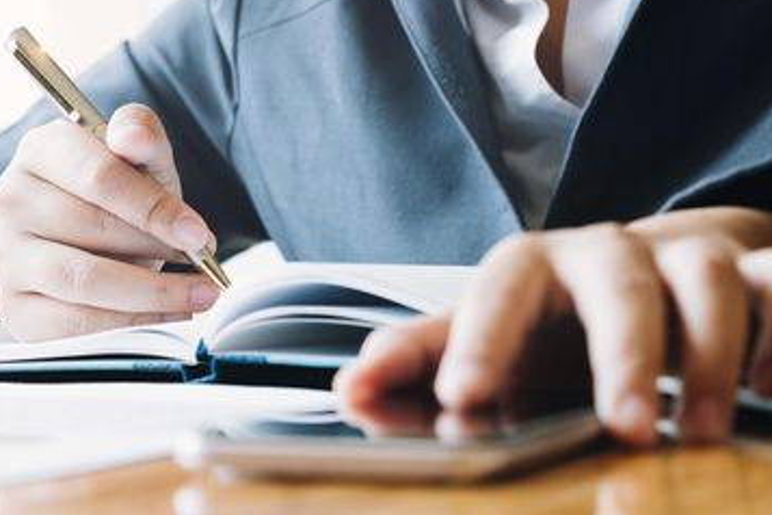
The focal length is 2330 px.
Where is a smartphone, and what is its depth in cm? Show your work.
Pixel: (392, 444)
Opposite edges: (176, 453), (600, 436)
Apparent size = √((600 − 176)² + (453 − 436)²) = 424 px
Actual size ≈ 14.0 cm
Distance from the camera = focal length × actual size / apparent size = 2330 × 14.0 / 424 = 76.9 cm
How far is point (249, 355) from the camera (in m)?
0.986
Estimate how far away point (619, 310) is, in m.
0.798
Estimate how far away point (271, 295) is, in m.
0.987
